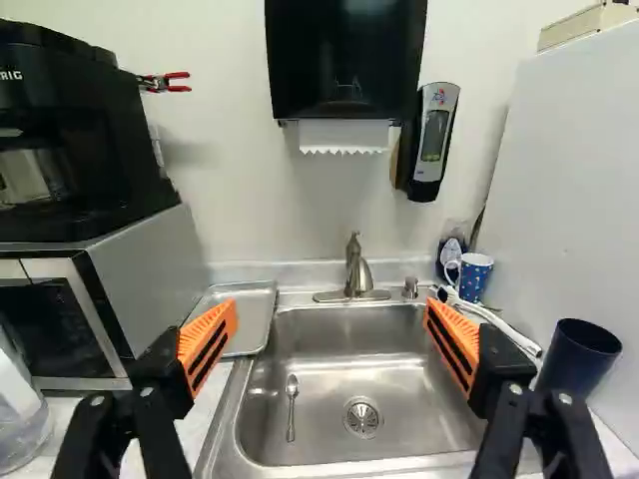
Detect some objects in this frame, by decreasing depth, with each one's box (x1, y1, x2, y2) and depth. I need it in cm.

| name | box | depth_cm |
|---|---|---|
| metal tray | [186, 281, 278, 358] | 75.8 |
| stainless steel sink | [196, 295, 484, 478] | 71.9 |
| metal spoon | [286, 374, 299, 442] | 70.8 |
| blue patterned mug | [444, 252, 494, 302] | 69.6 |
| soap dispenser | [393, 82, 460, 203] | 62.4 |
| red clamp | [137, 72, 192, 93] | 53.7 |
| black paper towel dispenser | [265, 0, 427, 121] | 44.1 |
| silver microwave | [0, 205, 209, 390] | 38.5 |
| dark blue cup | [535, 318, 622, 398] | 37.5 |

